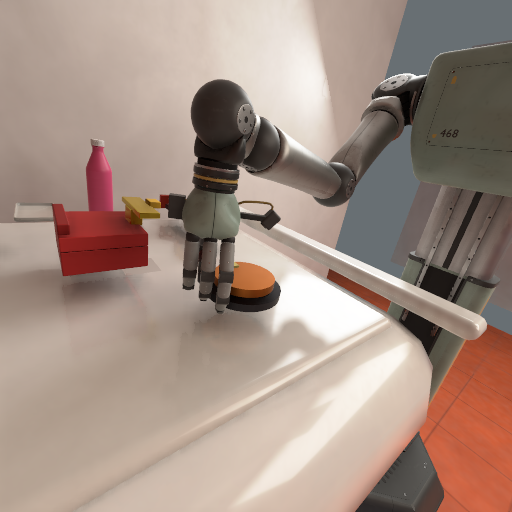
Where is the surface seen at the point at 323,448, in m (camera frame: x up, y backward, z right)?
(-0.223, -0.304, 0.078)

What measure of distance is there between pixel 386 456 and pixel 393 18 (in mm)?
2505

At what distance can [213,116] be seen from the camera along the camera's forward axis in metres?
0.288

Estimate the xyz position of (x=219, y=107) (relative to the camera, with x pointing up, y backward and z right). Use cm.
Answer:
(16.1, -28.4, -4.0)

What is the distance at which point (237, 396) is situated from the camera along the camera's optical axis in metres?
0.296

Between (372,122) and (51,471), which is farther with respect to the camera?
(372,122)

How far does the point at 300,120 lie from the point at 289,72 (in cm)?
26.8

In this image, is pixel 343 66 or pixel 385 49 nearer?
pixel 343 66

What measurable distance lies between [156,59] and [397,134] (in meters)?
1.009

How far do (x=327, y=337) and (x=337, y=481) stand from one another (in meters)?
0.176

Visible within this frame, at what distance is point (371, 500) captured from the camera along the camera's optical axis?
2.617 ft

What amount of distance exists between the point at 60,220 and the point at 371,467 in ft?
1.799

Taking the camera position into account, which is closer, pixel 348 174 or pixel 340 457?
pixel 340 457

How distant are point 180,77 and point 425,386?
1.393 metres

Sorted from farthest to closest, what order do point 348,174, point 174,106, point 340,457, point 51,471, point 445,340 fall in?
point 174,106 > point 445,340 > point 348,174 > point 340,457 > point 51,471

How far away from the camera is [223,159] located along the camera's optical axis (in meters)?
0.314

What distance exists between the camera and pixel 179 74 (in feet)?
3.802

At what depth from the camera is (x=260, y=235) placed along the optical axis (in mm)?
1835

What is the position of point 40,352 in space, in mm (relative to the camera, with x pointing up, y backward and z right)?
(-112, -305, -250)

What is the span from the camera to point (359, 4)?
158.8 cm

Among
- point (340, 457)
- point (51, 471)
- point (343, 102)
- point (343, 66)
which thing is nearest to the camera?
point (51, 471)

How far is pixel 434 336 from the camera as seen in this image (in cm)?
83.2

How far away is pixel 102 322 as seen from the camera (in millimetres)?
368
